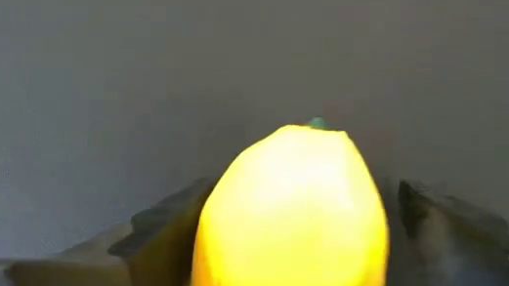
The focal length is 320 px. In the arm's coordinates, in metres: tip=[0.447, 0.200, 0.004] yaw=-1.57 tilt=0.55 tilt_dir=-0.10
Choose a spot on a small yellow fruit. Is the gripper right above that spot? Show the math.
Small yellow fruit: at (292, 215)
Going straight down, the gripper lands at: (307, 193)
Gap right in the picture ≈ -0.008 m
Gap up in the picture ≈ -0.006 m
Picture right, in the arm's axes = (cos(yaw), sin(yaw)) = (cos(-1.57), sin(-1.57)) = (0.001, -1.000)
Picture up, in the arm's axes = (-sin(yaw), cos(yaw)) = (1.000, 0.001)
Move = gap right × picture right + gap up × picture up = -0.008 × (0.001, -1.000) + (-0.006) × (1.000, 0.001) = (-0.006, 0.008) m
Goal = tip + move = (0.447, 0.200) + (-0.006, 0.008) = (0.441, 0.208) m
Distance to move = √((-0.006)² + 0.008²) = 0.010 m
Lined up (within 0.02 m)? 0.010 < 0.02, so yes
